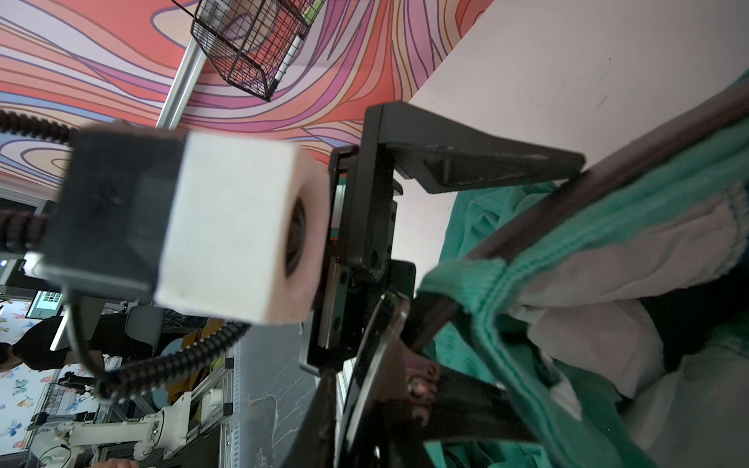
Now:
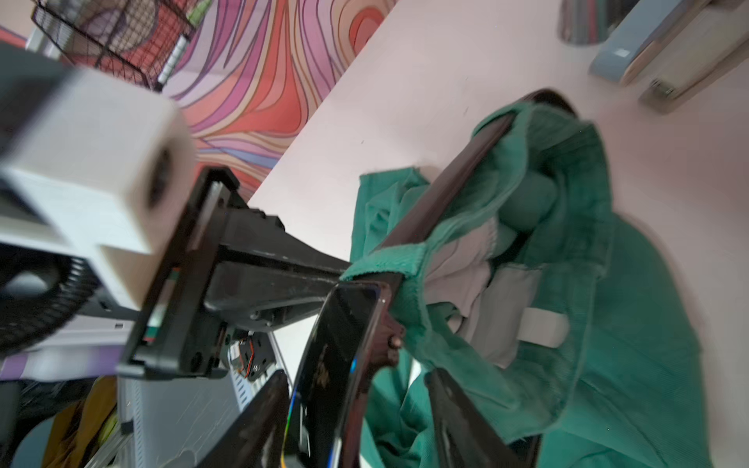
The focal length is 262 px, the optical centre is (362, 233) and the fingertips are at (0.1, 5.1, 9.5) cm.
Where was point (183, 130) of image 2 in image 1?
[310, 169]
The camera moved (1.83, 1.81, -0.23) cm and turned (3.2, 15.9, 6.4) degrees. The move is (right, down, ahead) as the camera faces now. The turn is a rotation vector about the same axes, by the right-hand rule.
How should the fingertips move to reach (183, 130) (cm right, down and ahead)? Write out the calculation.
In image 1: (310, 169)
Lens distortion: small
Without the rotation = (310, 169) rotated by (-3.2, -15.9, -6.4) degrees = (222, 190)
Shift in y = 190 − 130 = 60 px
Pixels from centre = 190 − 233 = -43 px
Depth = (focal length × move down − pixels from centre × move ahead) / shift = (262 × 1.81 − (-43) × (-0.23)) / 60 = (474.22 − 9.89) / 60 = 464.33 / 60 = 7.7 cm
Right of the camera ≈ -5.2 cm
Down from the camera ≈ -2.8 cm
Offset = (right, down, depth) − fingertips = (-5.2, -2.8, 7.7) − (0.1, 5.1, 9.5) = (-5.3, -7.9, -1.8) cm
Is that point where the fingertips would close? no
